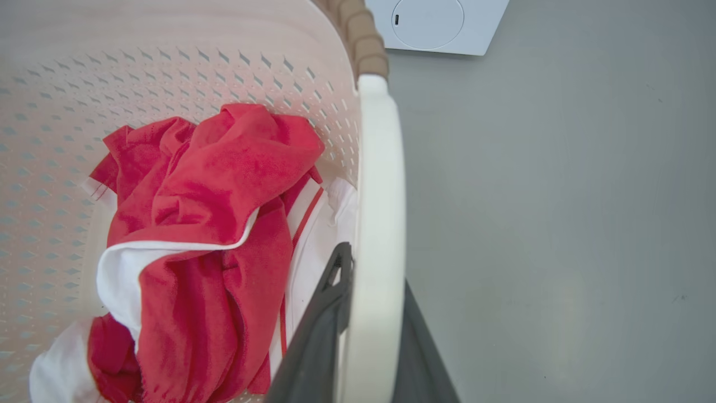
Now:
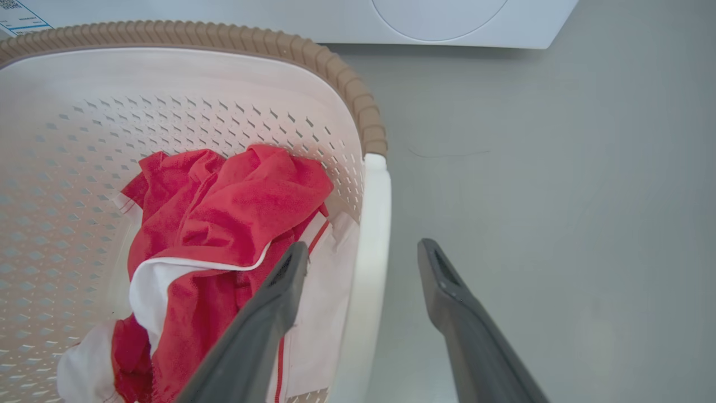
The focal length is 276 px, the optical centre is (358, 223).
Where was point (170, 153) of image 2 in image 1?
[136, 126]
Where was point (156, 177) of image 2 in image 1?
[126, 155]
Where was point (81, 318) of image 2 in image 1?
[65, 317]
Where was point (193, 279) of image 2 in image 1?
[168, 263]
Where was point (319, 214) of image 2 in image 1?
[310, 180]
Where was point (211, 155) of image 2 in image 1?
[182, 124]
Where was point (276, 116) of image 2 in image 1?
[246, 62]
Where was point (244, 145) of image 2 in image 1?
[215, 106]
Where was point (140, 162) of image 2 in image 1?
[104, 140]
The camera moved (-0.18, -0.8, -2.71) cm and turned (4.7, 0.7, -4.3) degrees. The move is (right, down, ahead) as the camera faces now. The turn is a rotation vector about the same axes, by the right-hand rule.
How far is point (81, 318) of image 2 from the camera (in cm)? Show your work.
In image 1: (65, 317)
Lens distortion: too large to triangulate
Estimated depth ~ 20.7 cm
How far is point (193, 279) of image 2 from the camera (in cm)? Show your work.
In image 1: (168, 263)
Lens distortion: small
With the camera's turn undone = (168, 263) rotated by (-4.7, -0.7, 4.3) degrees = (157, 272)
Disparity in x = 157 - 193 = -36 px
Pixels from centre = 157 - 358 = -201 px
Depth = (focal length * move right - pixels from centre * move ahead) / disparity = (276 * (-0.18) - (-201) * (-2.71)) / (-36) = (-49.68 - 544.71) / (-36) = -594.39 / (-36) = 16.5 cm
